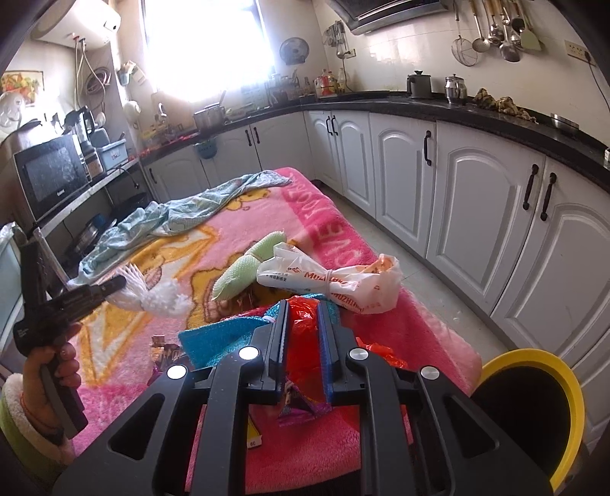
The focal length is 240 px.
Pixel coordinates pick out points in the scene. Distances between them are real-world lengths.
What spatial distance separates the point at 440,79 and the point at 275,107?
4.313 feet

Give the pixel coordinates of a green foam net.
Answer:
(244,267)

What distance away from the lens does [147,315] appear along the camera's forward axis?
0.327m

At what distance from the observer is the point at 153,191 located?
1453mm

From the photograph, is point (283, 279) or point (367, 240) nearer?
point (283, 279)

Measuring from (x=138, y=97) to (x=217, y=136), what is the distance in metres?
1.041

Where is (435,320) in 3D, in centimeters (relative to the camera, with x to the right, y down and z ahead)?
(16.4, 8.6, 24.6)

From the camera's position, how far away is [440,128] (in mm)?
582

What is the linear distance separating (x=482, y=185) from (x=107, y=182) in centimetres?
155.4

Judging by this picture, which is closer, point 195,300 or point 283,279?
point 283,279

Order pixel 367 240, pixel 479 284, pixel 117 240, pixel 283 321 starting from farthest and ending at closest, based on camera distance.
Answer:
pixel 367 240, pixel 479 284, pixel 117 240, pixel 283 321

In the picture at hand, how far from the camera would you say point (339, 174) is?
1491 mm

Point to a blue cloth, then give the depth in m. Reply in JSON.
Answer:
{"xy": [217, 338], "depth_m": 0.197}

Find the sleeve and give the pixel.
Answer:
(152,294)

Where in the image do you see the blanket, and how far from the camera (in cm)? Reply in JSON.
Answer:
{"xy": [381, 328], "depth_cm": 24.2}

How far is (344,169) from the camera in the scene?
1381mm

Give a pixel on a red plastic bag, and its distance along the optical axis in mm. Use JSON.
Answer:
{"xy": [301, 324], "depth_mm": 116}

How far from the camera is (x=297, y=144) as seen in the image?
5.529 feet

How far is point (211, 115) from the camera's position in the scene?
139.4cm

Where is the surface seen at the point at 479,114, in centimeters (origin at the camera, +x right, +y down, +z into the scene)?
(47.0, -36.3, 41.0)

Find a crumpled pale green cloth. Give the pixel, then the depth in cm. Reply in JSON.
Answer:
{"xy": [171, 218], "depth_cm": 55.6}

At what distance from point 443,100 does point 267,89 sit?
1559 millimetres

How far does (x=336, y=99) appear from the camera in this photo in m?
1.182
